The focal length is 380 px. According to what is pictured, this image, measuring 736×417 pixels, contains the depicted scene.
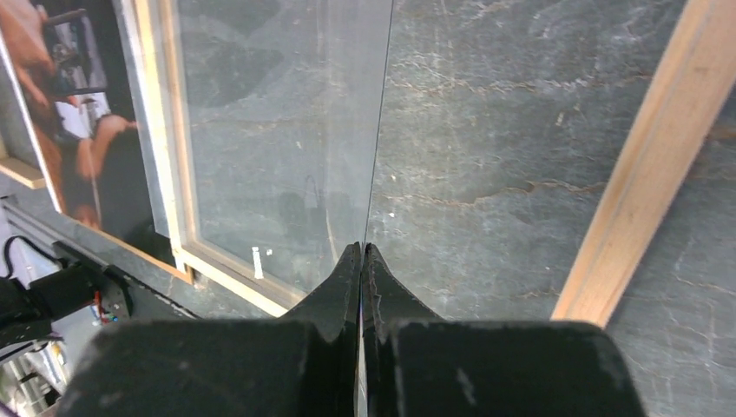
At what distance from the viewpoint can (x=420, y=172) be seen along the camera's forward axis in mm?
213

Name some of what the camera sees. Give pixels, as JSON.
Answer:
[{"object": "clear sheet", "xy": [269, 130]}]

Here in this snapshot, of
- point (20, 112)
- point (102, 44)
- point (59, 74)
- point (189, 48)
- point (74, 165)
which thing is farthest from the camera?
point (20, 112)

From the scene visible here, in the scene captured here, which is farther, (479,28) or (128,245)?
(128,245)

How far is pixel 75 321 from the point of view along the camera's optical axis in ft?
2.23

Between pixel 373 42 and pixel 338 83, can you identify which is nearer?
pixel 373 42

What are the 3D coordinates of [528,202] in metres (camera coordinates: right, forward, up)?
(0.081, 0.187, 0.003)

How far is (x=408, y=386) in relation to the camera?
3.1 centimetres

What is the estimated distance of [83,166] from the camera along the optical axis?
43.7cm

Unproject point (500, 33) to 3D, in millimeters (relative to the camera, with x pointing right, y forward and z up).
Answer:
(61, 169, 80)

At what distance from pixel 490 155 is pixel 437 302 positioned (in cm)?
10.0

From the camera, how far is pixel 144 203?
38.7 centimetres

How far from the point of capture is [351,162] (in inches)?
9.31

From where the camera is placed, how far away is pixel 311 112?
0.24m

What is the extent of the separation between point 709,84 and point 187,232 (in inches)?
14.60

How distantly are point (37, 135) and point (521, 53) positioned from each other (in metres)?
0.58

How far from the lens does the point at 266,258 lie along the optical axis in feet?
1.03

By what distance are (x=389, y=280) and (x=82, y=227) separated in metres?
0.57
